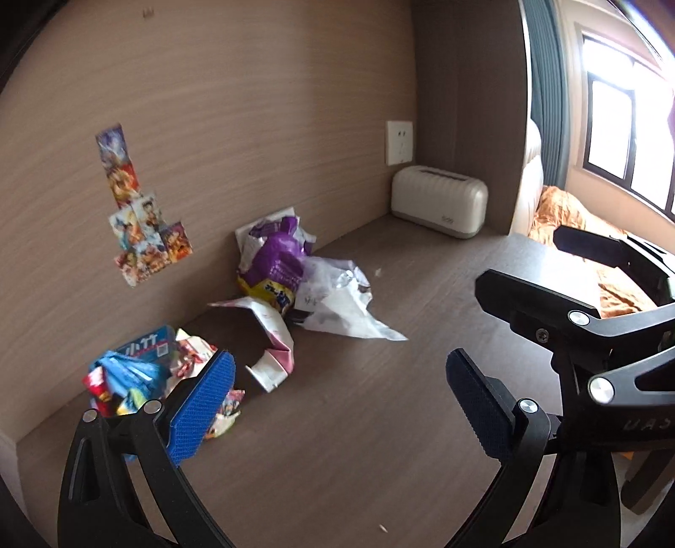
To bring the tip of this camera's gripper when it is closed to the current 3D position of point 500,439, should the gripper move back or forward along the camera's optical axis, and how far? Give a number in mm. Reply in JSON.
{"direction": "back", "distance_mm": 73}

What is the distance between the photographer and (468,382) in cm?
8.4

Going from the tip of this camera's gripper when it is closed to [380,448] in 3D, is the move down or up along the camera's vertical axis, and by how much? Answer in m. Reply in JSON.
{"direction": "down", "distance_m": 0.088}

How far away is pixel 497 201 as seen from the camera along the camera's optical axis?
0.398 m

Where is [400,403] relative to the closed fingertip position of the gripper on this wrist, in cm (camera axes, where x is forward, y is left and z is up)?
(6.1, -5.2, -6.4)

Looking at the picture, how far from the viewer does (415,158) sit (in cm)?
46.8

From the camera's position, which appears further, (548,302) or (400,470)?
(400,470)

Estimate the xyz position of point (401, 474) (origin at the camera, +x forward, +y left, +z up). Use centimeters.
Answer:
(14.3, -4.6, -13.6)

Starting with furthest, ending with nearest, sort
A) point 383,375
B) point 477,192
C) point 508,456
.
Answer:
point 477,192 → point 383,375 → point 508,456

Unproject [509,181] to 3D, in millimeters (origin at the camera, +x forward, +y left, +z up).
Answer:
(362, -306, 179)

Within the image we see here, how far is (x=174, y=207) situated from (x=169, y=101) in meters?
0.108

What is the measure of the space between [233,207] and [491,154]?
0.426 meters

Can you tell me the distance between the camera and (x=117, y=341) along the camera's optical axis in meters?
0.208

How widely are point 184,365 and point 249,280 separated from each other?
0.133 m

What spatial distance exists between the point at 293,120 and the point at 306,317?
22.9 cm

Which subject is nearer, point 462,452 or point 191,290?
point 462,452

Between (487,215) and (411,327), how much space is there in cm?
31.9

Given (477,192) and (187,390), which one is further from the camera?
(477,192)

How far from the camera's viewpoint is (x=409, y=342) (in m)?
0.243

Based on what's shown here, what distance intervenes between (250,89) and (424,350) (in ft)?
1.057

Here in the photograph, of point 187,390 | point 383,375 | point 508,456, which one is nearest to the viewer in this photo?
point 508,456

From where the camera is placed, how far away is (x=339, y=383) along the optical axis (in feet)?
0.691

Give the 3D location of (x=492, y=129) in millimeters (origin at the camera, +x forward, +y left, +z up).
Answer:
(336, -270, 266)

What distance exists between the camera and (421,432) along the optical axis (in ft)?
0.552

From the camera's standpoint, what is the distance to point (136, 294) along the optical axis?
214 mm

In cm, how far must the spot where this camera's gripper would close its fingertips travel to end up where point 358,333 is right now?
11.2

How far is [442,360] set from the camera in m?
0.222
